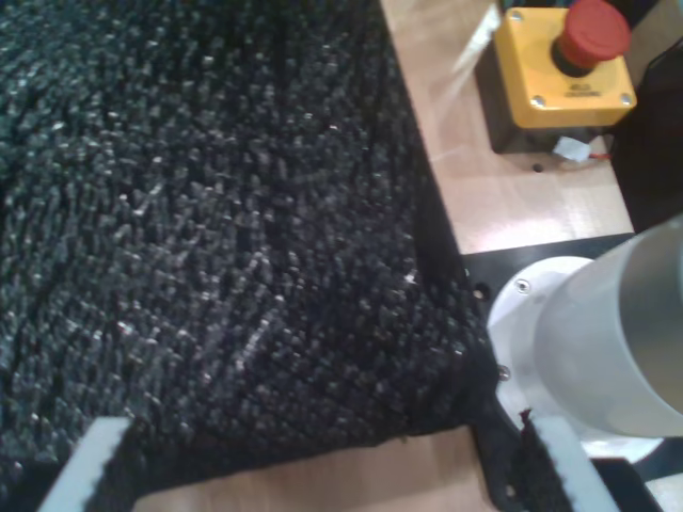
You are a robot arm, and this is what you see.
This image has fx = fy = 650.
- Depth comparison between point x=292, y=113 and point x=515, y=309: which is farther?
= point x=515, y=309
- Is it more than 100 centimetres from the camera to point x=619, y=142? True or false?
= false
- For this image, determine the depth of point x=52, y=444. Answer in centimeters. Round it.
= 25
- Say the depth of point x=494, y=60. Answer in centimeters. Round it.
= 41
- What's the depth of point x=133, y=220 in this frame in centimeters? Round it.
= 28
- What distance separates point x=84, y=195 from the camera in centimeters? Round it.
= 28
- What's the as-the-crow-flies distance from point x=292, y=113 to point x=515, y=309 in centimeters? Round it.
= 17
